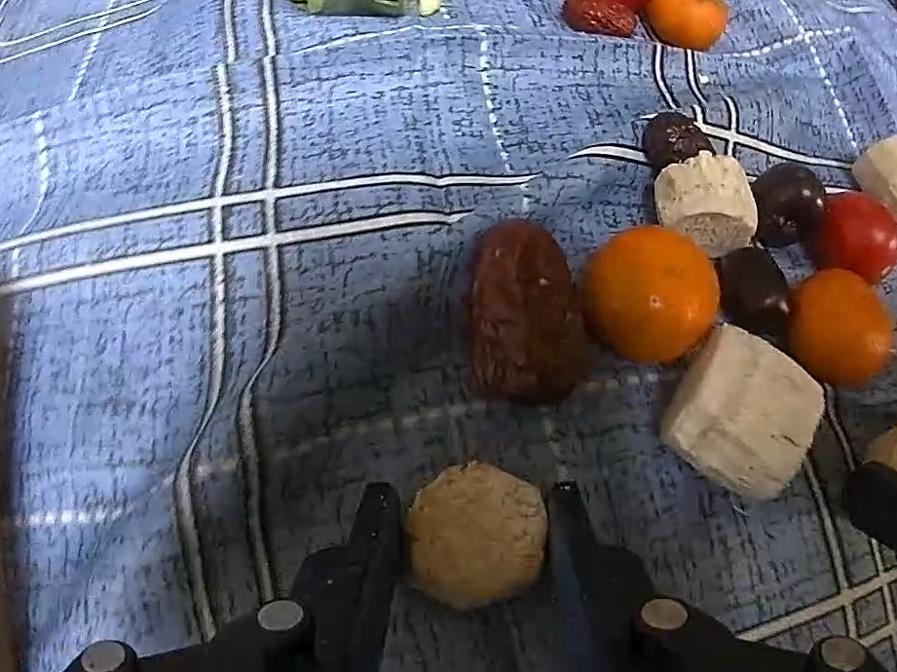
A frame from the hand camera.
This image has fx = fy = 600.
blue plaid tablecloth pixel: (x=133, y=156)
the small beige chunk at (x=474, y=546) width across: 2.7 cm.
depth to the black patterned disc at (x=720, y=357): Not in view.
